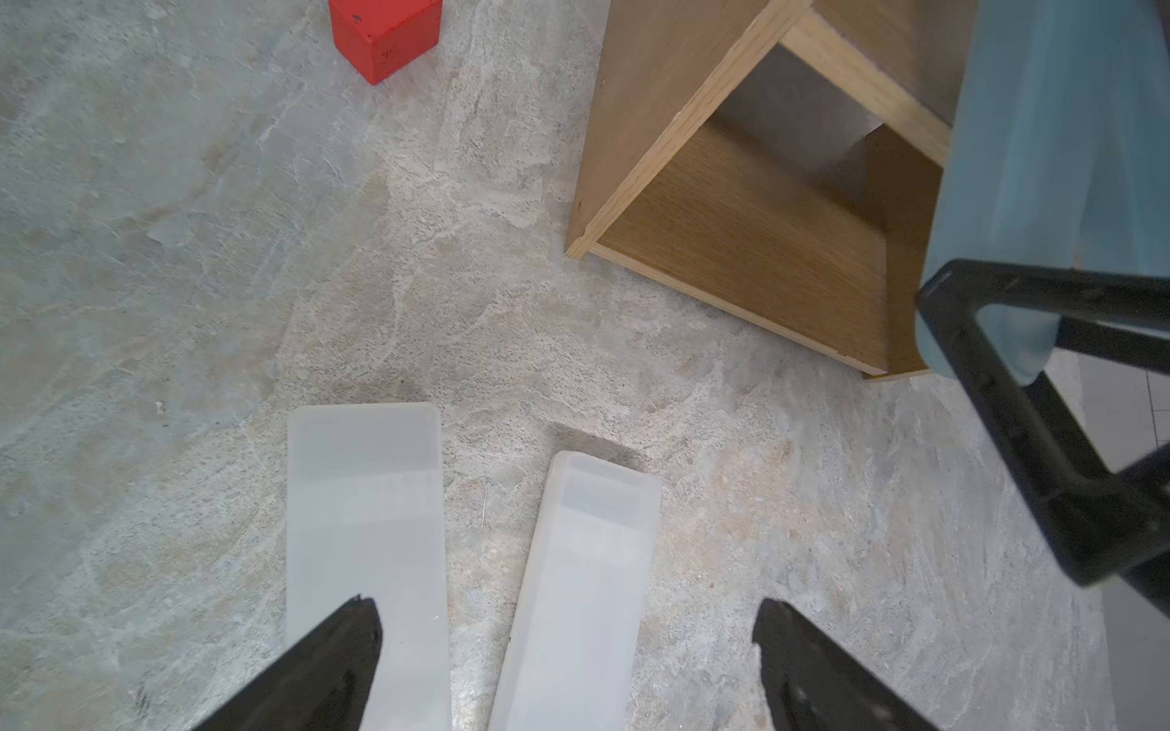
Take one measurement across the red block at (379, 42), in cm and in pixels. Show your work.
Real size ≈ 5.7 cm
Edges: (334, 42), (437, 42)
Size in the image = 437 − 334 = 103 px
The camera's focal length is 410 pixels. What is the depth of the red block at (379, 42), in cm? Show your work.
Depth = focal length × real size / size in the image = 410 × 5.7 / 103 = 22.7 cm
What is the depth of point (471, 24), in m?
0.273
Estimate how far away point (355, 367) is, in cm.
21.7
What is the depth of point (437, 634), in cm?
20.3
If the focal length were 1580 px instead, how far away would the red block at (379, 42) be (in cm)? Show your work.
Depth = focal length × real size / size in the image = 1580 × 5.7 / 103 = 87.4 cm
